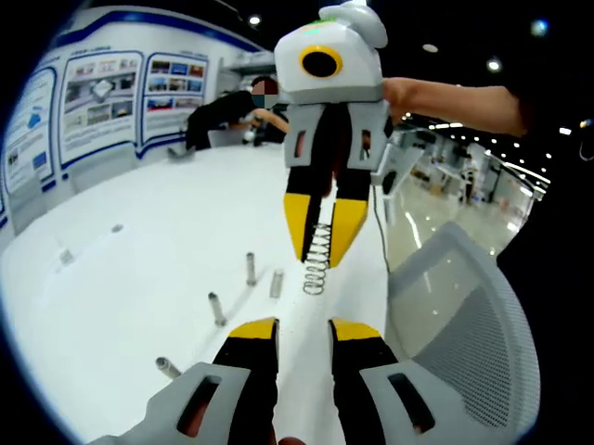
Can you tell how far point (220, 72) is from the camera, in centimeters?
Close to 200.3 centimeters.
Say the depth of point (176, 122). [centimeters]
It's roughly 182.1 centimeters from the lens.
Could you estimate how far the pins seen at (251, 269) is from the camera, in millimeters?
It's roughly 272 millimeters from the lens.
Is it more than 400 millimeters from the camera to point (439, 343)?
no
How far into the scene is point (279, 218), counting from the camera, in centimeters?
I'd say 48.6 centimeters.
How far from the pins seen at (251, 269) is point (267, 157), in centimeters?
100.7 centimeters or so.
